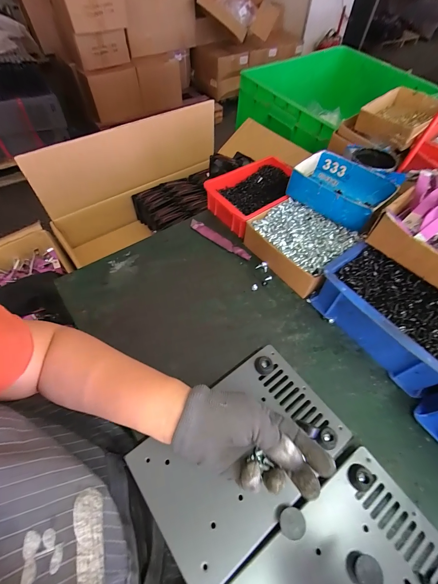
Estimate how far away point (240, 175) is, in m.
0.52
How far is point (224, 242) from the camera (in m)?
0.51
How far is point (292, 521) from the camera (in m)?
0.27
